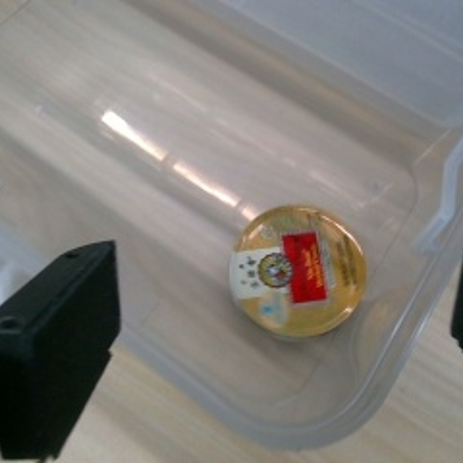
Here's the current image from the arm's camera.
[request] What's the grasp width for the round gold candy tin at column 298, row 259?
[reply] Close to 7.1 cm.
